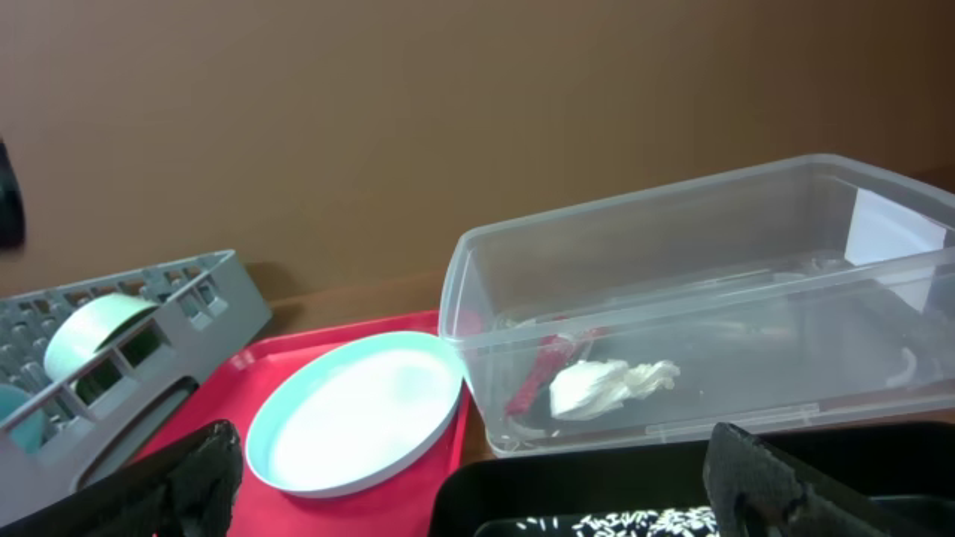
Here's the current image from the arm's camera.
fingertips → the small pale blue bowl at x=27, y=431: 44.8 centimetres
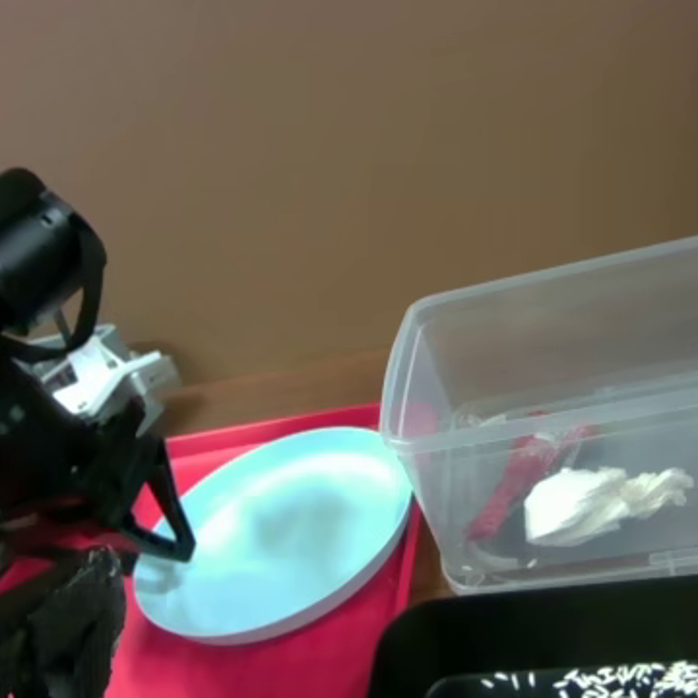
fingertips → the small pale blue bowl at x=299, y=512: 34.9 centimetres
